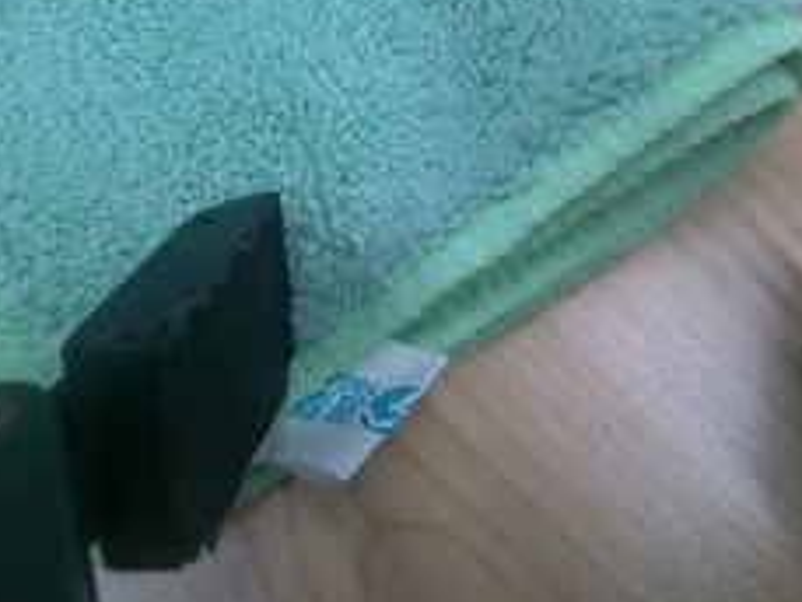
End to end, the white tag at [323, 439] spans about 2.0 centimetres.
